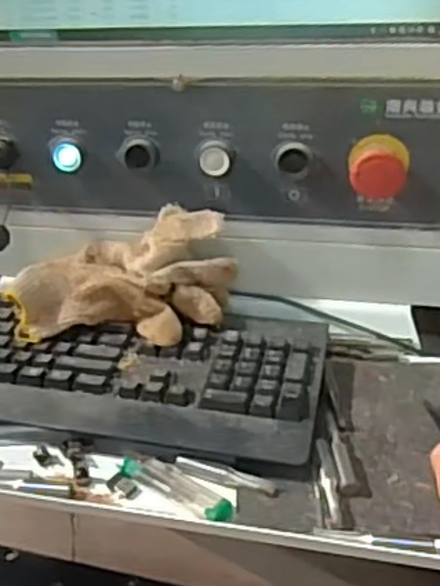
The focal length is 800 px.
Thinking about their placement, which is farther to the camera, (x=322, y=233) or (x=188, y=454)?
(x=322, y=233)

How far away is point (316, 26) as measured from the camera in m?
0.61

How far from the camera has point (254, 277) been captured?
719 millimetres

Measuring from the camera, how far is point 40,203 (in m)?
0.72

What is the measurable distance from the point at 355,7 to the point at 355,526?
1.208 feet

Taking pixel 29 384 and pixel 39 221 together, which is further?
pixel 39 221

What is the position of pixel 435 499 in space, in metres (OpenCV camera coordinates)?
(0.141, 0.137, 0.551)

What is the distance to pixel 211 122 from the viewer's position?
65.5 centimetres

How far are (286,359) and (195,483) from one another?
132 millimetres

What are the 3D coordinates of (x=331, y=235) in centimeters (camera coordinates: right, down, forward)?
(9.3, -4.9, 68.9)

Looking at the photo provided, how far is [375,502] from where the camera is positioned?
21.79 inches

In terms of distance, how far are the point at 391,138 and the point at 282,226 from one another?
0.12 metres

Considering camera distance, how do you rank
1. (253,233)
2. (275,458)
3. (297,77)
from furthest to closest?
(253,233) → (297,77) → (275,458)

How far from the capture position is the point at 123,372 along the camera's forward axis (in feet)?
2.07

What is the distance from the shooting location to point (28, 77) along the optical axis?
2.173 feet

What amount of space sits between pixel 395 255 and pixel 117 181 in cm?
24.5

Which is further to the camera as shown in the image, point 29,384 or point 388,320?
point 388,320

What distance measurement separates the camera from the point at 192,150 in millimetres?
669

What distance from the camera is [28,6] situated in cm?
63.7

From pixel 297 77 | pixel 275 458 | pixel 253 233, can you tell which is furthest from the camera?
pixel 253 233

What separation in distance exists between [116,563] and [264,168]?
1468mm

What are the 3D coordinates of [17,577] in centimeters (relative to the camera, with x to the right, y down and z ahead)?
(-19.6, 27.5, 76.4)

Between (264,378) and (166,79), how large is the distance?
0.25 meters
